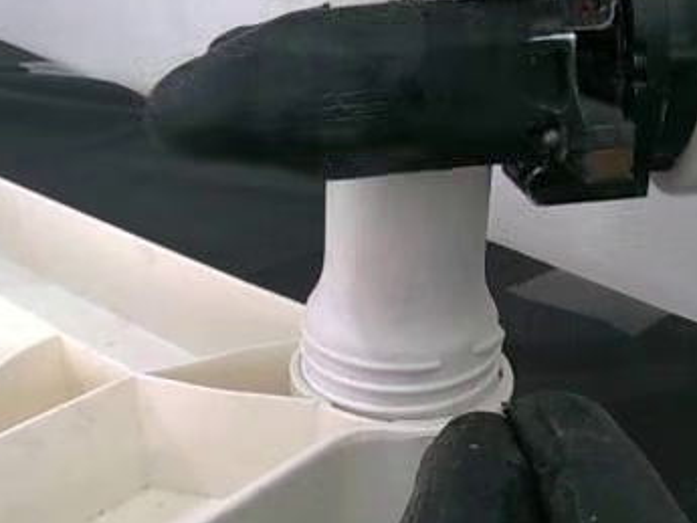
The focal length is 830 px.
Relative to the camera, the surface at <263, 469> is deeper than the surface at <619, 172> by 0.070 m.
Relative to the camera, the surface at <433, 63> sits at a depth of 0.150 m.
The distance between the lens and the surface at <229, 91> is 0.152 m.
From the look of it, the surface at <675, 77> is 0.155 m from the camera.
Relative to the camera, the surface at <390, 53> sits at a depth of 0.150 m.
The surface at <263, 469> lies at a distance from the surface at <229, 91> of about 0.118 m.
